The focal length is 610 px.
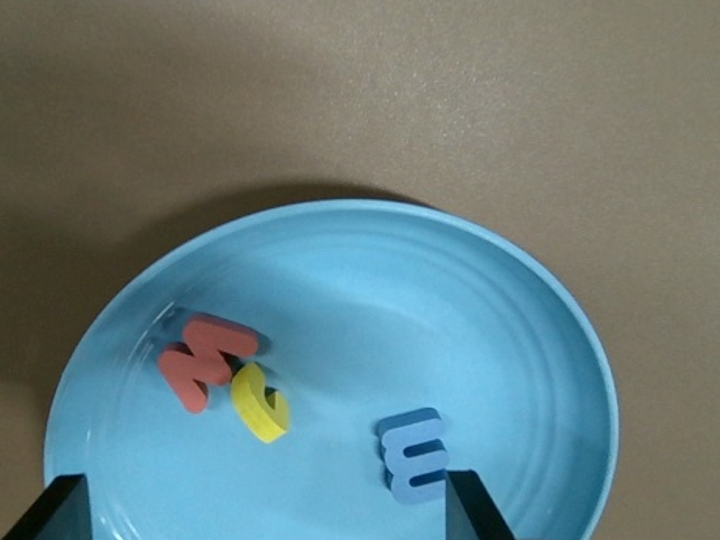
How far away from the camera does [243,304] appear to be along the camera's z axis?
0.20 metres

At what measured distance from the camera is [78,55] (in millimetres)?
173

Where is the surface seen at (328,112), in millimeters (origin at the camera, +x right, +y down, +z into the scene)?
(-10, -50, 191)

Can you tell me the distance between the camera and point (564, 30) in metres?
0.20

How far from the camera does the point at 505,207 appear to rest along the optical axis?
211 mm

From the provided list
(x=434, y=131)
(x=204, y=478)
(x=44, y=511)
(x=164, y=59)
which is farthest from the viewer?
(x=204, y=478)

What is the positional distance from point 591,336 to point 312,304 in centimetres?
9.1

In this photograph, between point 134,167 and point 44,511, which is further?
point 134,167

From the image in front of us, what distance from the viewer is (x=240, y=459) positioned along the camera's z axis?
0.22m

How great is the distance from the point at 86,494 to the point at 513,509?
6.50 inches

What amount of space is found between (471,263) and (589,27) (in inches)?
3.30

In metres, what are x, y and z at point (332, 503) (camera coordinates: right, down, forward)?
(-0.011, 0.090, 0.232)

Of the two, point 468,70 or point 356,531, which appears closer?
point 468,70

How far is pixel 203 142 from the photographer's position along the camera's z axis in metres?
0.19

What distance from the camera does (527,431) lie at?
23.4 centimetres

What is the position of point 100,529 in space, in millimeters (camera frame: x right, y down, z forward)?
(-92, 93, 208)

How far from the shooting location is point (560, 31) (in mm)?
195

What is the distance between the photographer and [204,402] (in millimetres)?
204

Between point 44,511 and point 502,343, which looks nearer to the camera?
point 44,511

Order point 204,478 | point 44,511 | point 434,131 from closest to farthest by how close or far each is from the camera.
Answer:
point 44,511 → point 434,131 → point 204,478

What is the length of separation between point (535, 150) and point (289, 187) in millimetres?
83

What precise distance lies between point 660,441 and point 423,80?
174 mm

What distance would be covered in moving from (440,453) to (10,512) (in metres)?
0.16
